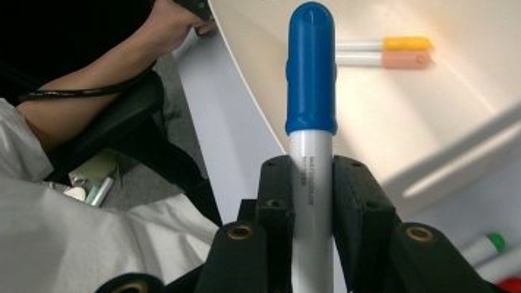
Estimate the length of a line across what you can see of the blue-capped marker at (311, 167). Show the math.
Physical size: about 1.2 cm
Opposite edges: (291, 167), (331, 167)
Apparent size = 331 - 291 = 40 px
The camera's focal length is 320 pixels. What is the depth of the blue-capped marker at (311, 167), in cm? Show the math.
Depth = focal length * physical size / apparent size = 320 * 1.2 / 40 = 9.6 cm
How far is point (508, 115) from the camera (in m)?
0.159
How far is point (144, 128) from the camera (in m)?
0.543
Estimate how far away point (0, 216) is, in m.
0.392
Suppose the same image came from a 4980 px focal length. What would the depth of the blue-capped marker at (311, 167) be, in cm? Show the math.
Depth = focal length * physical size / apparent size = 4980 * 1.2 / 40 = 149.4 cm
